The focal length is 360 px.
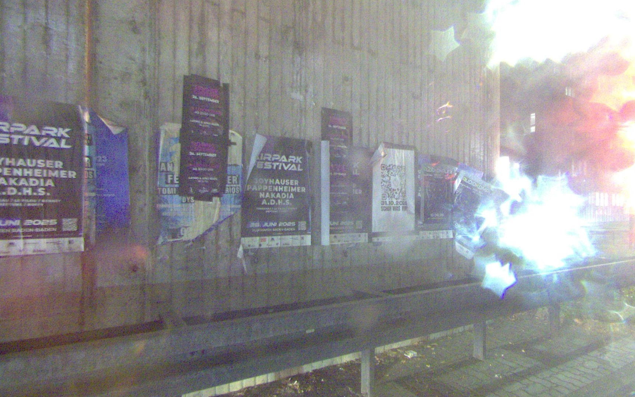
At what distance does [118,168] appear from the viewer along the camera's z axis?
7.68 ft

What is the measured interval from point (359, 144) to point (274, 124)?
0.82 meters

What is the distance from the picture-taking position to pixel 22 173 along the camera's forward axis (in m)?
2.04

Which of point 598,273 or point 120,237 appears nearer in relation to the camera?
point 120,237

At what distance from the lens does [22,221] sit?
202 centimetres

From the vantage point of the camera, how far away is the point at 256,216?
2.76 m

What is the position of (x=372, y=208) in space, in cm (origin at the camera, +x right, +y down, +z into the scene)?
(52, 9, 338)

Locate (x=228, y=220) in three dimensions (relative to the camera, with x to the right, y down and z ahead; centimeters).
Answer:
(-65, 16, 265)

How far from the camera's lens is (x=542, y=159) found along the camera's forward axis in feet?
139

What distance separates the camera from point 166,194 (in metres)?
2.45

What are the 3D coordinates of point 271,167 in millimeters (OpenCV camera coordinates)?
(-362, -232, 2854)

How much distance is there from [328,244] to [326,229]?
19cm

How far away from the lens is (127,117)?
2.35m

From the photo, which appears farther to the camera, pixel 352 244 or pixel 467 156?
pixel 467 156

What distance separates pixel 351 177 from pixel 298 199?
58cm

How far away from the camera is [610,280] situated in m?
3.96

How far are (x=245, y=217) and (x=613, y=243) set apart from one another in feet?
46.7

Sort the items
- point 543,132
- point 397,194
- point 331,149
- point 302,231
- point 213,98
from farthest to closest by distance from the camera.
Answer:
point 543,132, point 397,194, point 331,149, point 302,231, point 213,98

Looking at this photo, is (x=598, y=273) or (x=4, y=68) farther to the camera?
(x=598, y=273)

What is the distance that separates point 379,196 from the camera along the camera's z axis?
342cm

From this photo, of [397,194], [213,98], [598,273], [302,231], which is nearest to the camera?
[213,98]

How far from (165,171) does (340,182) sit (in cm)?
143

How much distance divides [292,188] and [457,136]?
2.15m
